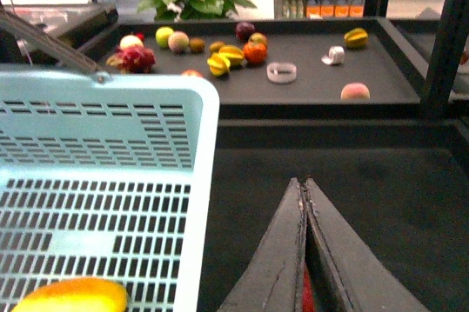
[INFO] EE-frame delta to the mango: Left by 0.223 metres, then down by 0.304 metres, then forward by 0.151 metres.
